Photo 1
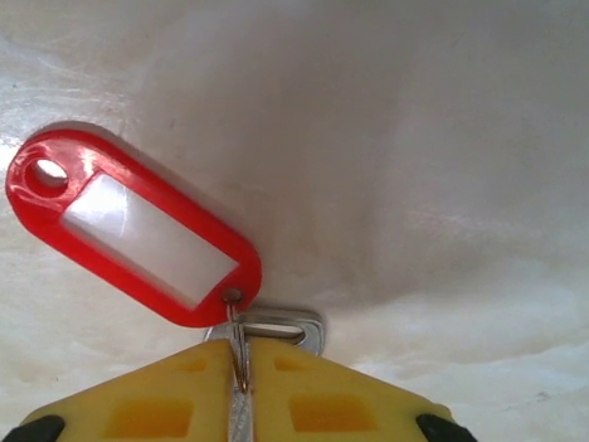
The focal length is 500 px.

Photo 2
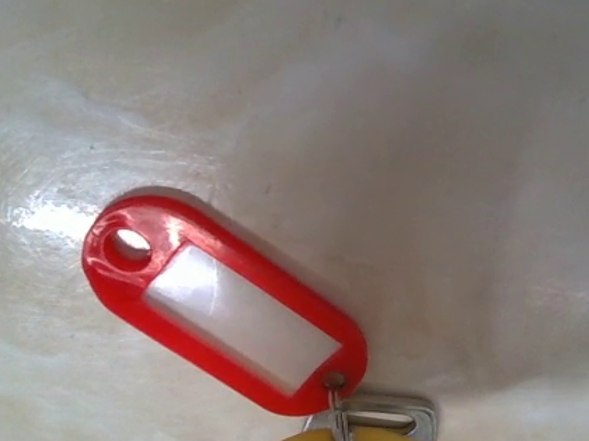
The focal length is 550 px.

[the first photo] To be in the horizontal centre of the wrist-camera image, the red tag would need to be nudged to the right.
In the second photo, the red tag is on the left.
